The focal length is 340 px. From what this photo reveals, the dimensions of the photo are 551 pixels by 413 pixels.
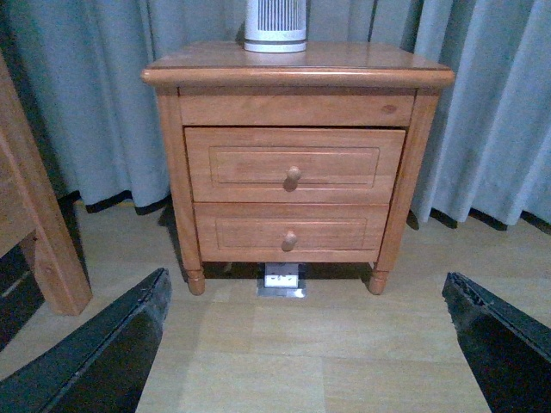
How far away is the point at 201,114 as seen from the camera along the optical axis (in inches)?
20.18

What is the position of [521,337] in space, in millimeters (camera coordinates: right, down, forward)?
(53, 27, 73)

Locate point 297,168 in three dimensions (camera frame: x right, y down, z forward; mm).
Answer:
(37, -73, 580)

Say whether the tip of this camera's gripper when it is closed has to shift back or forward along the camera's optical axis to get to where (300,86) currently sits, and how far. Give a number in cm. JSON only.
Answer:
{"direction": "forward", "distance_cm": 39.1}

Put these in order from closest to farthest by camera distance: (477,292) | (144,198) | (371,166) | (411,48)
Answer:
(477,292) < (371,166) < (411,48) < (144,198)

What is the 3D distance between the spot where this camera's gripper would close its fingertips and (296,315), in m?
0.667

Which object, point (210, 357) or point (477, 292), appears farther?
point (210, 357)

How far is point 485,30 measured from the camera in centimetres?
72.3

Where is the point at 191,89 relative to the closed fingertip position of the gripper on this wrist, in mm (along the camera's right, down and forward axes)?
(-130, -198, 392)

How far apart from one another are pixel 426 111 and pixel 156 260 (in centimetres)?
69.9

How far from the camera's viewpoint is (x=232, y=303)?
76.4cm

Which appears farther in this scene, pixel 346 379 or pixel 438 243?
pixel 438 243

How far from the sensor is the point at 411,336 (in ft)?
2.259

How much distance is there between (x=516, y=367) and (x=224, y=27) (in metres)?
0.857

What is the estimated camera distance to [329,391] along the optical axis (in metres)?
0.596

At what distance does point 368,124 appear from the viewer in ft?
1.731

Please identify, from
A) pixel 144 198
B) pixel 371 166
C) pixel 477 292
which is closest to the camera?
pixel 477 292

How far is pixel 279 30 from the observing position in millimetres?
602

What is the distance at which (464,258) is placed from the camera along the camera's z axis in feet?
2.907

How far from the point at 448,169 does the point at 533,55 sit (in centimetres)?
30.5

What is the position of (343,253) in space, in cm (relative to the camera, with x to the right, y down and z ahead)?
(13.7, 8.4, 68.5)

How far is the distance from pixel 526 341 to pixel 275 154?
51.2 cm

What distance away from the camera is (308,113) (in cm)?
51.4

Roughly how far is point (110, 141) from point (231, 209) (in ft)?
1.715

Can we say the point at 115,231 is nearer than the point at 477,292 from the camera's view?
No

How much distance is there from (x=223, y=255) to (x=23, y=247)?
355mm

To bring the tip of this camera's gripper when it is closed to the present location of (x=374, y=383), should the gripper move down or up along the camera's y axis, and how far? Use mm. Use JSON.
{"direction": "down", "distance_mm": 285}
